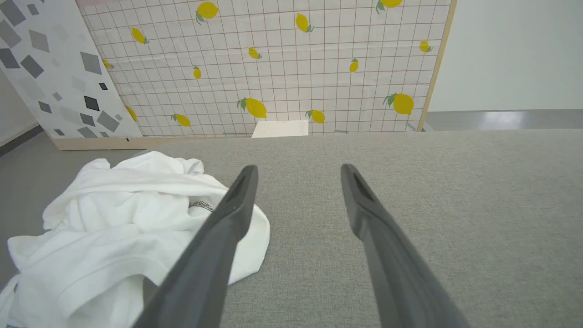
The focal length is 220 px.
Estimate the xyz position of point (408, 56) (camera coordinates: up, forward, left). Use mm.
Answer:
(350, 779, -420)

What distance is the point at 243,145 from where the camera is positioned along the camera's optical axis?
0.429 meters

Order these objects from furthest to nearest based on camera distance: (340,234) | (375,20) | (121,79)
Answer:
(121,79), (375,20), (340,234)

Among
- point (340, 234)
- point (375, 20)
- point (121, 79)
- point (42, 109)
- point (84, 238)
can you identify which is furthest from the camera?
point (42, 109)

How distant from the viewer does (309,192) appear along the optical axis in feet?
0.984

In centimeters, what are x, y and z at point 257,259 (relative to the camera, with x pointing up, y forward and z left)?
(-10.2, 22.0, 3.1)

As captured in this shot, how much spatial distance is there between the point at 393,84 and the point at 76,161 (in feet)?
5.073

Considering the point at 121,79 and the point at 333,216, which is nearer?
the point at 333,216

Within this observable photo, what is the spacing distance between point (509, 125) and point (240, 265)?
143.2 cm

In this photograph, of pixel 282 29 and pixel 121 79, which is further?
pixel 121 79

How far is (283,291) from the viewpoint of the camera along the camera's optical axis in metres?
0.201

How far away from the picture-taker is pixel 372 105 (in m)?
0.900

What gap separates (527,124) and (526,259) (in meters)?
1.326

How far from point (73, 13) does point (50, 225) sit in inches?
37.26

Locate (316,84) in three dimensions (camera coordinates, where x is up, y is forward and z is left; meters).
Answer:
(0.277, 0.867, -0.105)

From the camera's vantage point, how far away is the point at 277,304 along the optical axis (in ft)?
0.635

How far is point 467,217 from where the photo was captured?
0.245 m

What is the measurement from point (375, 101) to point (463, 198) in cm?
68.7

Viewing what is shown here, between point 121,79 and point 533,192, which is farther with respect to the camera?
point 121,79

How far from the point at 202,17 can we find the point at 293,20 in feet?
1.026

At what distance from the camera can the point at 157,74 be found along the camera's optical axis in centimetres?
89.2

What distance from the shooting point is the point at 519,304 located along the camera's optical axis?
0.171 metres

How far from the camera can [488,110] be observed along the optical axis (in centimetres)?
106.2
